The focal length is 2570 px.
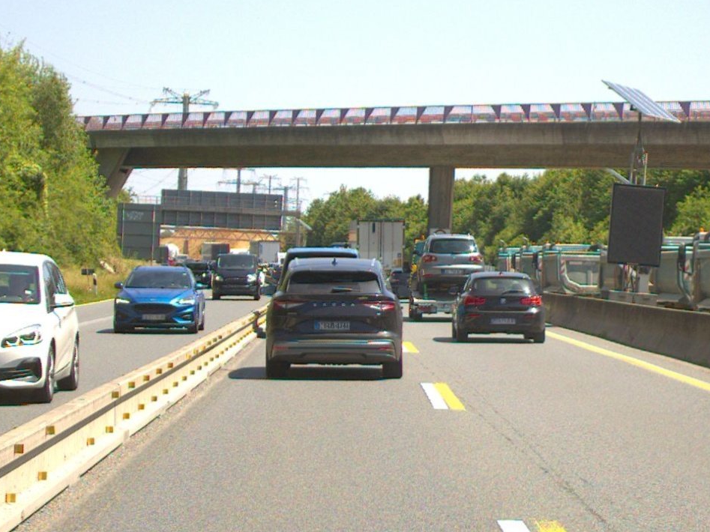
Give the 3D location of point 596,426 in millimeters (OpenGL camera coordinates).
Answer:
(2275, -1505, -24170)

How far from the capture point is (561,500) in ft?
54.0

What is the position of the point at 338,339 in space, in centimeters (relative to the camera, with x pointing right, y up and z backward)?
(-21, -94, -3307)

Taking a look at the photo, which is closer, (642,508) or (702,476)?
(642,508)

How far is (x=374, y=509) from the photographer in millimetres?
15759

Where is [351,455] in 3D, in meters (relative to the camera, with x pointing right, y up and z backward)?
(-0.03, -1.48, -20.24)

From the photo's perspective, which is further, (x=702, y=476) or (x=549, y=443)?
(x=549, y=443)

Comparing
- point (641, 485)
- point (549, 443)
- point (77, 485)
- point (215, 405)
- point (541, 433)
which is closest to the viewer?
point (77, 485)

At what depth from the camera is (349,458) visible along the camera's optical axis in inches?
776

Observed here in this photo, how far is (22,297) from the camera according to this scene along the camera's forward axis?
28.6 meters

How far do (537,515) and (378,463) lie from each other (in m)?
3.97

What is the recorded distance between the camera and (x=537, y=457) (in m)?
20.2

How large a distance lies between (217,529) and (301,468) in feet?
13.7

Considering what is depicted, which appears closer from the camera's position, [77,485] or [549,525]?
[549,525]

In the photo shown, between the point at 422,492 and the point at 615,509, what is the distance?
1579mm

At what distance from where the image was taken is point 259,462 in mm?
19325

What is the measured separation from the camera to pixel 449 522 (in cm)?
1511

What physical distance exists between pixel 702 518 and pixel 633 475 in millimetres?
3263

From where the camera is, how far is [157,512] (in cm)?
1562

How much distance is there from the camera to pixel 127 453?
770 inches

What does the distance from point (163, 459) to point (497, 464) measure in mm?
2535

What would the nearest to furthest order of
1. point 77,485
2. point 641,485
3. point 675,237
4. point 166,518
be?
point 166,518
point 77,485
point 641,485
point 675,237

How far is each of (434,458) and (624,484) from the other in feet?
7.77
